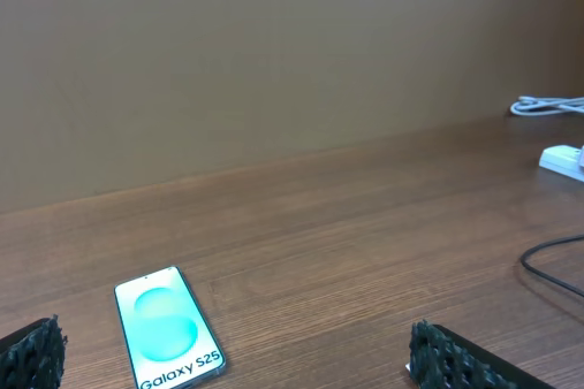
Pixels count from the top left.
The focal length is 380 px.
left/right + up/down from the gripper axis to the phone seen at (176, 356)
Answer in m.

0.054 m to the left, 0.166 m down.

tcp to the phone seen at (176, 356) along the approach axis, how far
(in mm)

145 mm.

